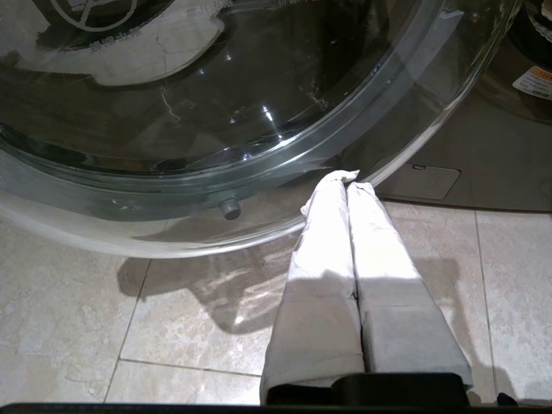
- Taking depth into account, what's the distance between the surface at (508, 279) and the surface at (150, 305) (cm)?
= 72.9
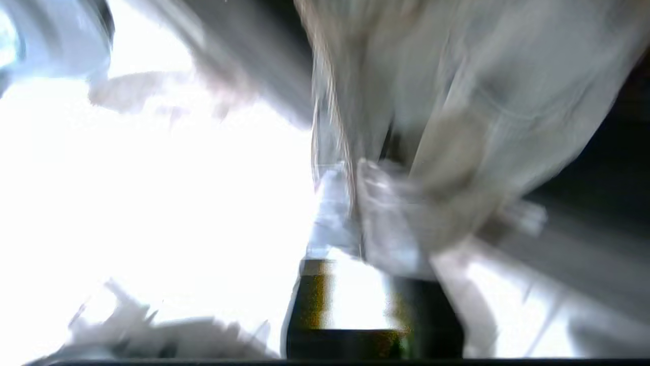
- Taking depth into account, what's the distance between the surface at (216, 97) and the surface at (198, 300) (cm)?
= 46.1
